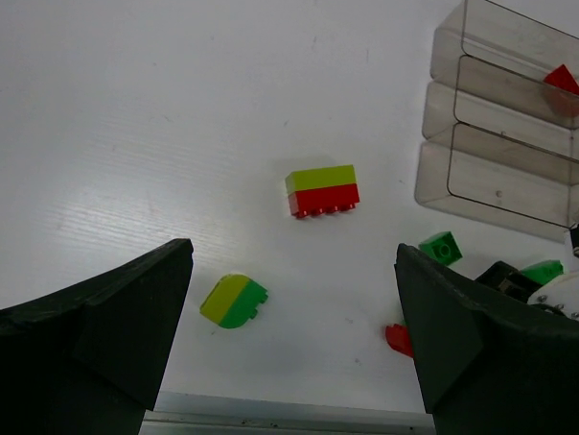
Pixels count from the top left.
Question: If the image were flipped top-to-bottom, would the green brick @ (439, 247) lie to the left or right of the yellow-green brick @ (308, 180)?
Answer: right

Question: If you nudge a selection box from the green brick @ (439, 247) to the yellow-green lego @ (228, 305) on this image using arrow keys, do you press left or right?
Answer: left

